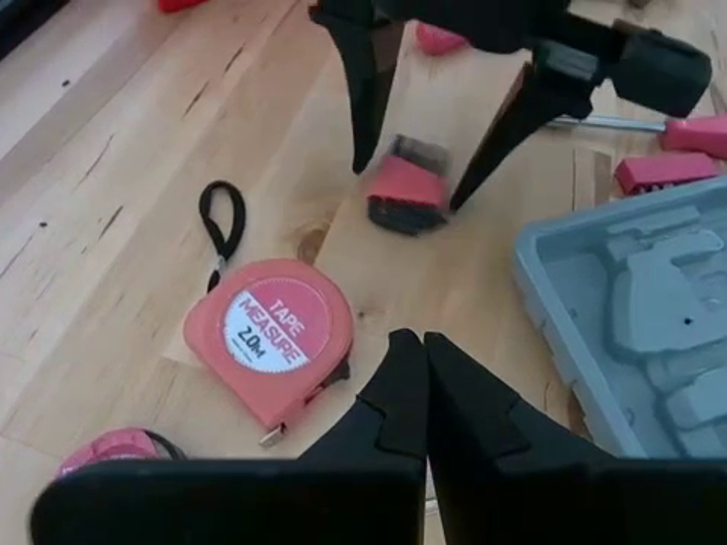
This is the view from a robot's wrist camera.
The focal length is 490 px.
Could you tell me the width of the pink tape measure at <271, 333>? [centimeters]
Something like 5.5 centimeters.
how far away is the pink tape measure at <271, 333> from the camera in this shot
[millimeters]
About 186 millimeters from the camera.
